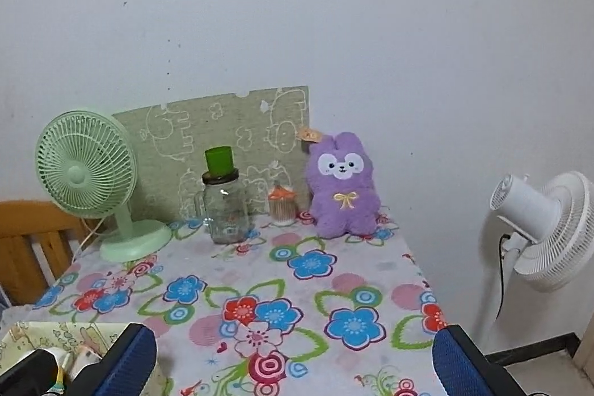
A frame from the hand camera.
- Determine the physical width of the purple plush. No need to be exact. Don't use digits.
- Twelve centimetres
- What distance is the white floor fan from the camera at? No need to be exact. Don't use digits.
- Sixty centimetres
